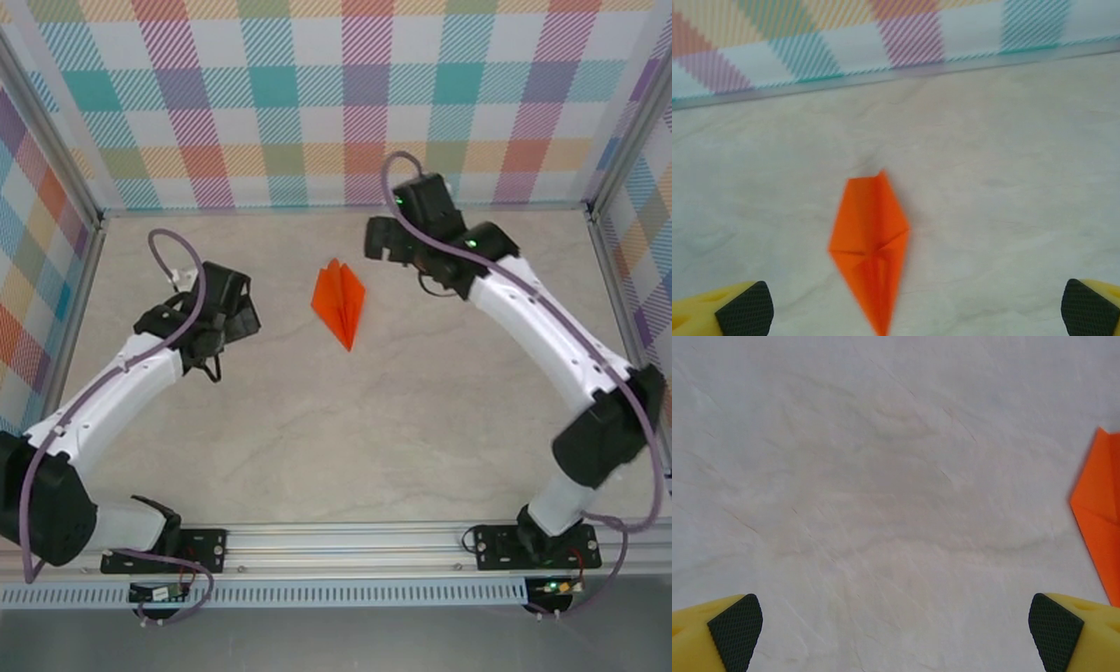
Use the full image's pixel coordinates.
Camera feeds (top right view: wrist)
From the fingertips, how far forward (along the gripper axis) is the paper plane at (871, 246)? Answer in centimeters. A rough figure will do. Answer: 24 centimeters.
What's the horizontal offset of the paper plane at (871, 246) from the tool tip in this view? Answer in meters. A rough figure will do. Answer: Left 0.05 meters.
